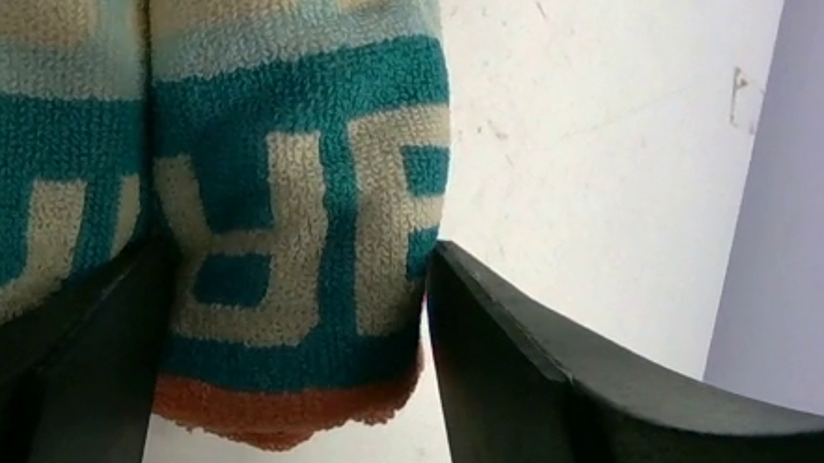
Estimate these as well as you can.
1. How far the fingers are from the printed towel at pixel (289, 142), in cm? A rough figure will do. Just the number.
4
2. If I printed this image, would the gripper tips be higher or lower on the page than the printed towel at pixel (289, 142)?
lower
